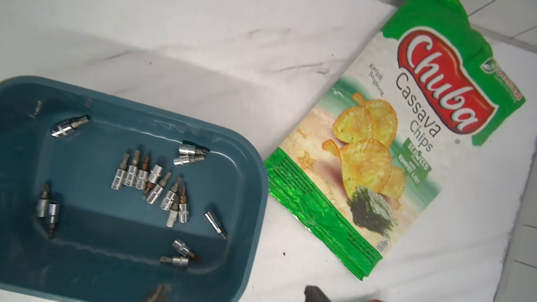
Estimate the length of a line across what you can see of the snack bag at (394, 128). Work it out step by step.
Real size: about 29.2 cm
Edges: (306, 226), (480, 34)
Apparent size = sqrt((480 - 306)^2 + (226 - 34)^2) = 259 px
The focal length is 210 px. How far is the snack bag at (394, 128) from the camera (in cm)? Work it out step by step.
Depth = focal length * real size / apparent size = 210 * 29.2 / 259 = 23.7 cm
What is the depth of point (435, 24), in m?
0.240
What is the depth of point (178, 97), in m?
0.236
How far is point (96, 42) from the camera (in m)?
0.226
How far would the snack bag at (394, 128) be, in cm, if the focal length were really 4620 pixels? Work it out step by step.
Depth = focal length * real size / apparent size = 4620 * 29.2 / 259 = 520.9 cm
